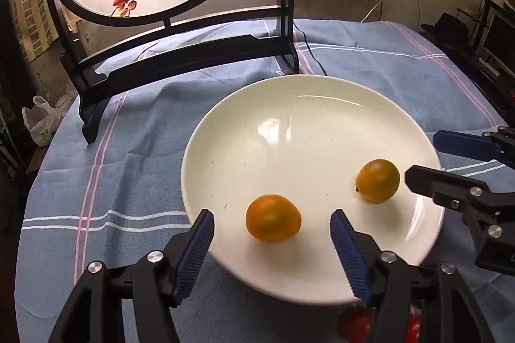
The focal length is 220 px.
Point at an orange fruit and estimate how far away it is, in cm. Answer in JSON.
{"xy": [273, 219], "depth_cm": 14.9}
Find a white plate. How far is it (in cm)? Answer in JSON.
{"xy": [297, 137], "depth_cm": 23.9}
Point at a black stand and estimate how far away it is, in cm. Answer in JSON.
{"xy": [96, 89], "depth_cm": 26.9}
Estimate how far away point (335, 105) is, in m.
0.261
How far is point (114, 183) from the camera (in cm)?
20.3
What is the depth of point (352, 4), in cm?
81.1
